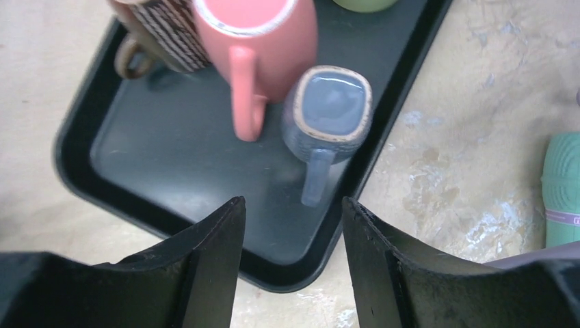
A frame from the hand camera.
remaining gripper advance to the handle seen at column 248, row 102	75 mm.
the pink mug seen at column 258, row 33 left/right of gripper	Left.
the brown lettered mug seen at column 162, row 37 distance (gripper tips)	156 mm.
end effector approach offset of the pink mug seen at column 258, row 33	78 mm.
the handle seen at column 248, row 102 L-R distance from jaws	27 mm left.
